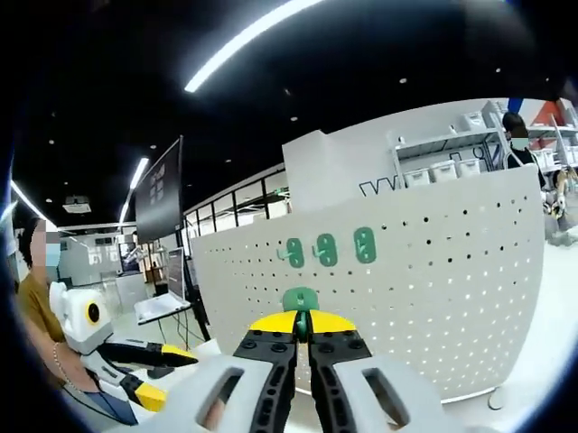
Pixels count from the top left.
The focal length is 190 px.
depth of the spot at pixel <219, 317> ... 41 centimeters
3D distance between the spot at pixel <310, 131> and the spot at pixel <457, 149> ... 233 centimeters
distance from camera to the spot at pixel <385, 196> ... 21 centimeters
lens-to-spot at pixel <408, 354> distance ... 19 centimeters
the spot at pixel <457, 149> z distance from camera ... 184 centimeters
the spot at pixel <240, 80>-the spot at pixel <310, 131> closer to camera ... the spot at pixel <240, 80>
